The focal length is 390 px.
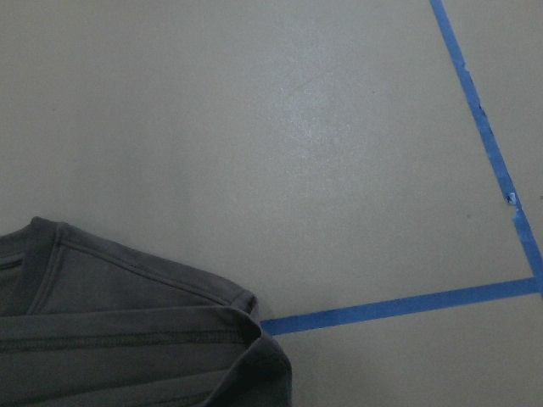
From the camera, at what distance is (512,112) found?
30.2 cm

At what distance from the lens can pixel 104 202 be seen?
28.1cm

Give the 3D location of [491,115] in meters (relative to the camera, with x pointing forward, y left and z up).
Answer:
(0.301, -0.168, 0.067)

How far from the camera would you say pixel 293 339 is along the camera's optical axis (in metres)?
0.24

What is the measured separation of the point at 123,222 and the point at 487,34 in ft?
1.08

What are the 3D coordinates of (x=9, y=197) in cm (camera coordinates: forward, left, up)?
(28.3, 19.0, 0.4)

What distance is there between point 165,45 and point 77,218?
0.526ft

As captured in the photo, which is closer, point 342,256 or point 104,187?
point 342,256

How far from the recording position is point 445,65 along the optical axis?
1.046ft

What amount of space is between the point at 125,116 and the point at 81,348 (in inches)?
6.66

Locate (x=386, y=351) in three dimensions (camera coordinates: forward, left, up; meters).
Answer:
(0.242, -0.070, -0.092)

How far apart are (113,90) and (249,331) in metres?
0.22

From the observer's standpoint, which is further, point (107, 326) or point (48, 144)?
point (48, 144)

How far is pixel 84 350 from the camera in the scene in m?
0.24

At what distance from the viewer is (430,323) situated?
24.8cm

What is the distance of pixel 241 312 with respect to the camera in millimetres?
246

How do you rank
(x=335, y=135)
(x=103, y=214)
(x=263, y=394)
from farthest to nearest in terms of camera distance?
(x=335, y=135) → (x=103, y=214) → (x=263, y=394)

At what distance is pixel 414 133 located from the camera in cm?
29.7

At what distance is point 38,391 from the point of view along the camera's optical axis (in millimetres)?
236

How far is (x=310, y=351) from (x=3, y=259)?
0.21 meters

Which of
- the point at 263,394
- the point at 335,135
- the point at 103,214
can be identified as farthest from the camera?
the point at 335,135

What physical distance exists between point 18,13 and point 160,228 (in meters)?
0.25

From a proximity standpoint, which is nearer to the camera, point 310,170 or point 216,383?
point 216,383
